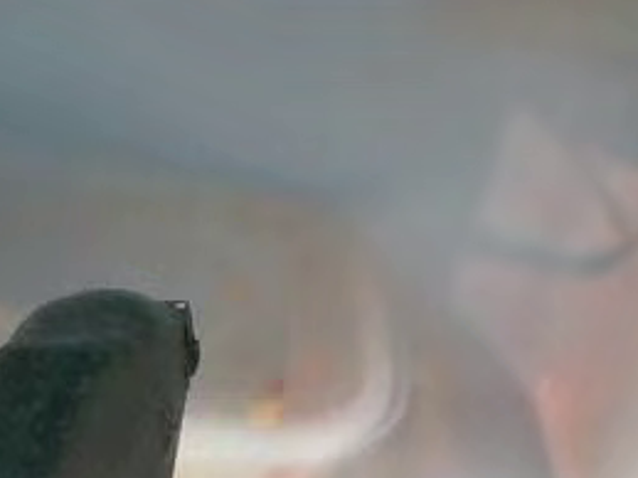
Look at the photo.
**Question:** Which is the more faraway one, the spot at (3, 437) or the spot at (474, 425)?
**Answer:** the spot at (474, 425)

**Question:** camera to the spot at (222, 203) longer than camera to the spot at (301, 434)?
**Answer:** yes

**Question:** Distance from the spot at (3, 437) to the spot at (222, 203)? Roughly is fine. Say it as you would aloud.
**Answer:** twenty-eight centimetres

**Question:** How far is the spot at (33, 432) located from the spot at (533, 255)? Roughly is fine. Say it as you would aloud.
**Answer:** thirty centimetres

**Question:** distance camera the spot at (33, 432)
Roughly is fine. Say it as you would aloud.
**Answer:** seven centimetres

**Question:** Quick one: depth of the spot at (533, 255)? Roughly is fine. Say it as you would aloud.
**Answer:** thirty-six centimetres

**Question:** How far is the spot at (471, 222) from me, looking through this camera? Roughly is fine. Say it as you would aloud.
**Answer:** thirty-six centimetres

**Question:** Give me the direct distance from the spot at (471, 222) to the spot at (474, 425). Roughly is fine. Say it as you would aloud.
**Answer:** seven centimetres

